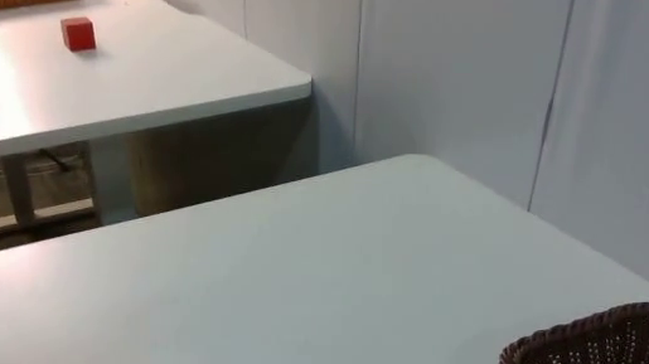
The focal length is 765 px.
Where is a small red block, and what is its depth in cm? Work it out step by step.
Location: (78, 33)
Opposite edges: (77, 18), (80, 51)
Span in the image = sqrt((80 - 77)^2 + (51 - 18)^2) = 33 px
Real span: about 5.9 cm
Depth = focal length * real span / span in the image = 765 * 5.9 / 33 = 136.8 cm
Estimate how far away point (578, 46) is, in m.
0.835
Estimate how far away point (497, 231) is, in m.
0.930
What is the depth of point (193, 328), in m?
0.755
